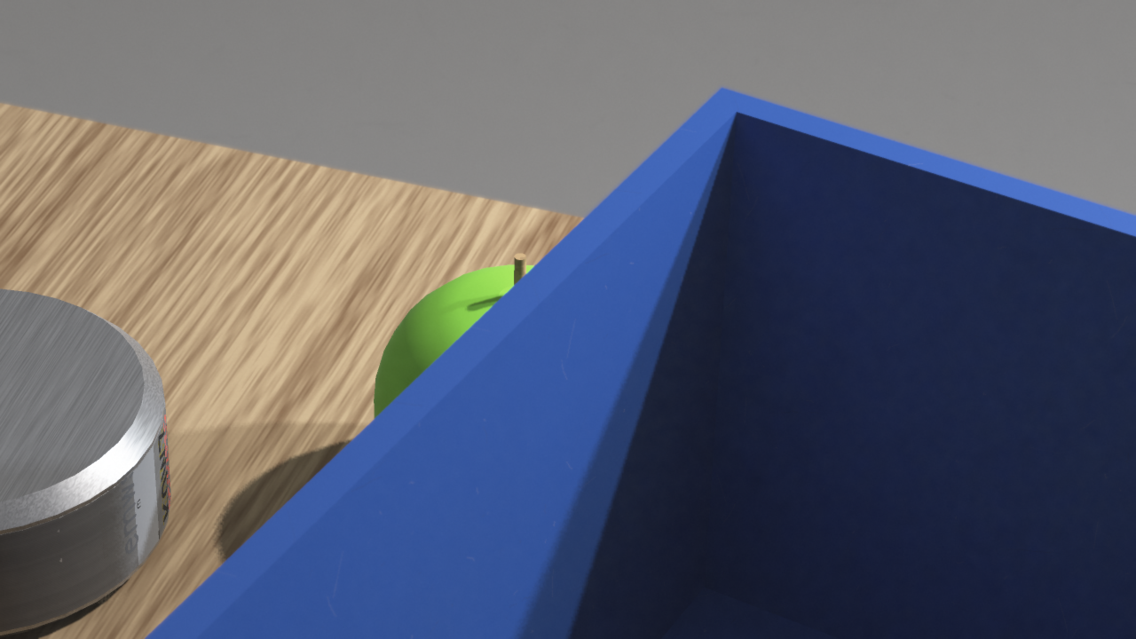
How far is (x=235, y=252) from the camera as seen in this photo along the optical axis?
75.1 cm

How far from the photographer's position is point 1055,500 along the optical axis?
589 millimetres

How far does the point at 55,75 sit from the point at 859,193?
1667 millimetres

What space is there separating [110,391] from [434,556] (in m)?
0.146

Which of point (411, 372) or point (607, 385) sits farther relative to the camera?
point (411, 372)

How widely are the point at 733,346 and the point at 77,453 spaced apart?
0.136 meters

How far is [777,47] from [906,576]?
1.646 m

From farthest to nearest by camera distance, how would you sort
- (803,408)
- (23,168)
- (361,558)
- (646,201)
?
(23,168)
(803,408)
(646,201)
(361,558)

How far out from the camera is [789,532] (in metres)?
0.628

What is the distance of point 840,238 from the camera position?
584 millimetres

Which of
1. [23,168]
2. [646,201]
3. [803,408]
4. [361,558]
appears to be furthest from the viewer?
[23,168]

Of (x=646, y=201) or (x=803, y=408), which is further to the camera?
(x=803, y=408)

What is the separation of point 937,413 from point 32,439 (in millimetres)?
185

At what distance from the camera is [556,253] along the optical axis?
0.541m

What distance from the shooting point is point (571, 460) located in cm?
56.3

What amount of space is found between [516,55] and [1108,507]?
1.661 metres

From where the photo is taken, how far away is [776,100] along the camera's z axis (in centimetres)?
218.2

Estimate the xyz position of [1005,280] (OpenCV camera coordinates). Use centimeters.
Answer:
(8.1, -0.7, 56.9)

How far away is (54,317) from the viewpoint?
2.189ft

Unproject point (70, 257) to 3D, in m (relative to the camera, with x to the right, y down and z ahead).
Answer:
(-0.121, -0.015, 0.748)

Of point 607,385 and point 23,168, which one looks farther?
point 23,168

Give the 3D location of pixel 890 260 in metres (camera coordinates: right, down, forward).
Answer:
(0.061, -0.011, 0.580)

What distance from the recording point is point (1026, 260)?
0.565 metres
